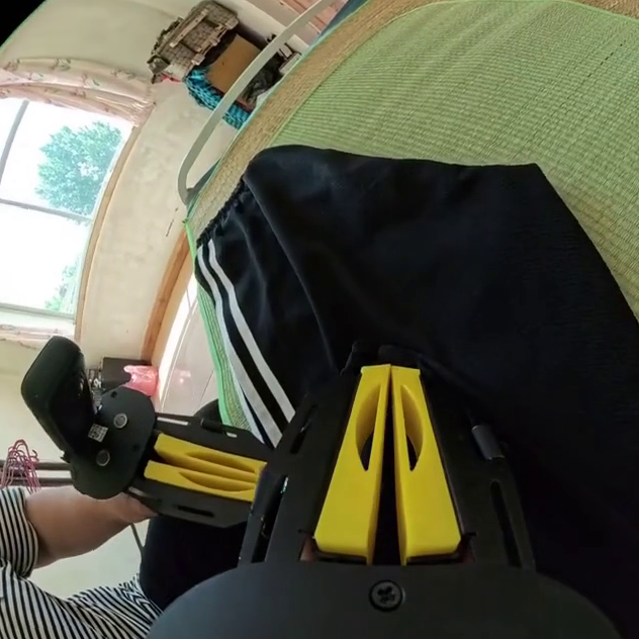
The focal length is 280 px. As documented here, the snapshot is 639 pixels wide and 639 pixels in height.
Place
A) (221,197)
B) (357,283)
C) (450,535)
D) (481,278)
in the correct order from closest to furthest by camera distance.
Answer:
1. (450,535)
2. (481,278)
3. (357,283)
4. (221,197)

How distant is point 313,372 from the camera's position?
23.1 cm

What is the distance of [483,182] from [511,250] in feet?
0.183

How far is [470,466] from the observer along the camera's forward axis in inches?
2.46

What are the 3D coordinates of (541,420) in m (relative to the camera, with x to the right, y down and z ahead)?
(0.110, 0.047, 0.106)

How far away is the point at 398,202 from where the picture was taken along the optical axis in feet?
0.659

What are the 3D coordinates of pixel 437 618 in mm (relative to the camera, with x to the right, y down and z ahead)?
(17, 50, 27)

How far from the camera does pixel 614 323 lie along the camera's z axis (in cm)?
9.1

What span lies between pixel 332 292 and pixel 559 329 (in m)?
0.157

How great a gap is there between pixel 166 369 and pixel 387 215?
306.5 cm

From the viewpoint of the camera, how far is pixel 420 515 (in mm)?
54

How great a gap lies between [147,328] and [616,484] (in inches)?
149.39

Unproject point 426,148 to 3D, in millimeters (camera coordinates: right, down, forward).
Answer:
(86, -161, 228)

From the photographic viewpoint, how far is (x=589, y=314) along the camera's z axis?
0.101m

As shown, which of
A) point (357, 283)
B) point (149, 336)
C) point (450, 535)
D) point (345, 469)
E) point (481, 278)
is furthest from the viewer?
point (149, 336)

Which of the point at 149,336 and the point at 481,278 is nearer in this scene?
the point at 481,278

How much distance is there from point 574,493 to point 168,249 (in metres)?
3.331

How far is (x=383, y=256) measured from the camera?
0.204 m

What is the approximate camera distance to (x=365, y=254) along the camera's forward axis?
0.706ft

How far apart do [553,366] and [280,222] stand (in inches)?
9.83

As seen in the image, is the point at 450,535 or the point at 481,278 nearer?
the point at 450,535

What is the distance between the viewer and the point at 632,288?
93 mm

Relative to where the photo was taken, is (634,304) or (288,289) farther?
(288,289)
